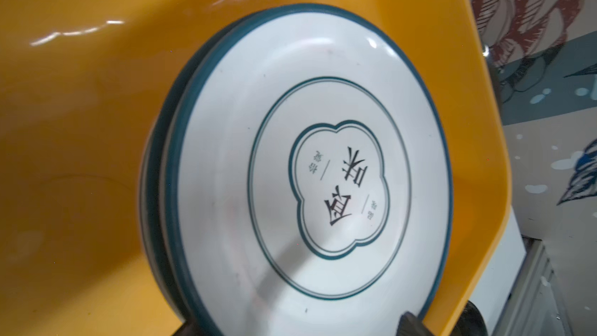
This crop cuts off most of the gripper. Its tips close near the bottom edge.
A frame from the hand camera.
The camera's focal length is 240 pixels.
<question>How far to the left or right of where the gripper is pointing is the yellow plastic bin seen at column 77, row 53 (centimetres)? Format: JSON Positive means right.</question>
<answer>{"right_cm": -10.5}</answer>
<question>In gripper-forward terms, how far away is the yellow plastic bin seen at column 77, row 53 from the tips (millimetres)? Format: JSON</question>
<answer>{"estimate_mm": 66}</answer>
